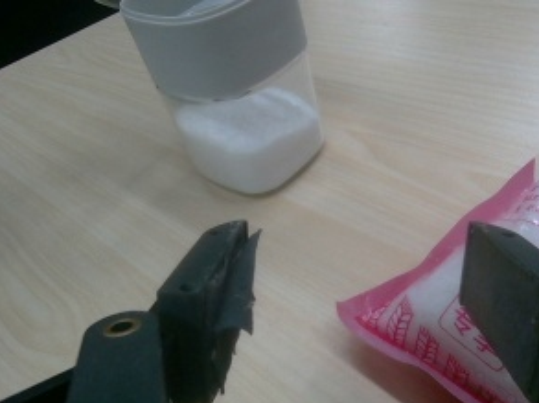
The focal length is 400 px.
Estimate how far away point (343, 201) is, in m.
0.223
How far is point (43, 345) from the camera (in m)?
0.192
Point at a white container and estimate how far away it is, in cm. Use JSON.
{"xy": [221, 46], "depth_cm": 17.2}
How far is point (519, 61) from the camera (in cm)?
29.1
